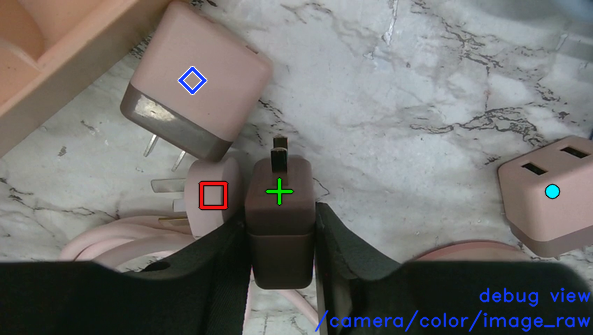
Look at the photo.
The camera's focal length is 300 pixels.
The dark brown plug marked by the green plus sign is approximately 1.0 inches in width.
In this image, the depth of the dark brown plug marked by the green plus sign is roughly 4.6 inches.
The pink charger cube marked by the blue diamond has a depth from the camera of 4.0 inches.
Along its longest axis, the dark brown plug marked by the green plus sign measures 2.4 inches.
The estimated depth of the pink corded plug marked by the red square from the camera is 4.6 inches.
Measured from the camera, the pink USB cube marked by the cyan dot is 5.1 inches away.
